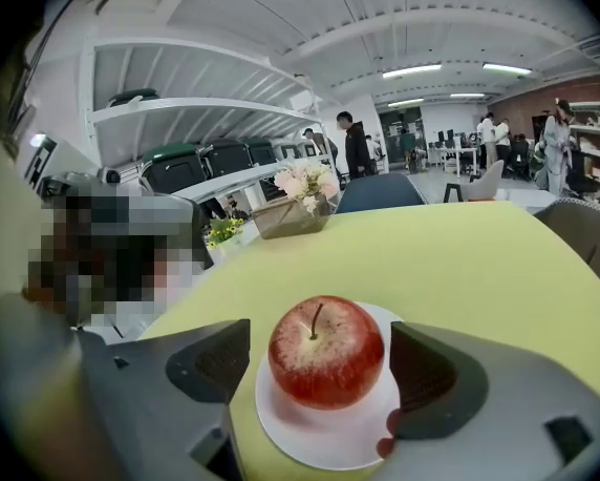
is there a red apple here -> yep
